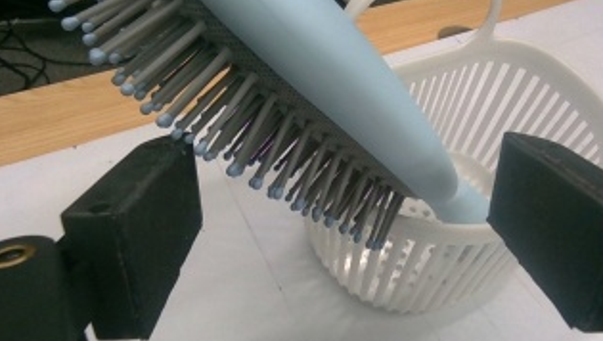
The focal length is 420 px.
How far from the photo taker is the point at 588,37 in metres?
0.381

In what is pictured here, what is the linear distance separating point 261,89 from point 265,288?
0.542ft

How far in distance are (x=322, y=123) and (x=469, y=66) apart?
163 mm

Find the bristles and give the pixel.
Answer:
(207, 100)

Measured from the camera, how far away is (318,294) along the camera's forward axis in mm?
219

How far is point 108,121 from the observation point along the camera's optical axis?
32.3 cm

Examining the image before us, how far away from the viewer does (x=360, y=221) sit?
0.112 m

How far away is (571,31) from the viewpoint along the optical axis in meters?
0.387

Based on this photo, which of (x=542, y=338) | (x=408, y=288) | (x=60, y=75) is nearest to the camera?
(x=408, y=288)

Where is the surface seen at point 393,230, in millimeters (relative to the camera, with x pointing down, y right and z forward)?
(21, 33, 145)

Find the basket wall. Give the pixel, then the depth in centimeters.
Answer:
(456, 263), 16.1 centimeters

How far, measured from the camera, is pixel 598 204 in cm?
7.0

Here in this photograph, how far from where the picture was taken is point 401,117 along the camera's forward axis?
92 mm

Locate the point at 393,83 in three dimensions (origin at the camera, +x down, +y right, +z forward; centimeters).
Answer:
(-1.9, 2.0, 9.0)

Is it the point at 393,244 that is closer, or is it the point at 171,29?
the point at 171,29

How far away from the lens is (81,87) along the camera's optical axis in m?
0.349

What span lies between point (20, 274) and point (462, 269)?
5.83 inches

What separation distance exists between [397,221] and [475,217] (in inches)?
1.18

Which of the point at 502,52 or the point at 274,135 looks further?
the point at 502,52
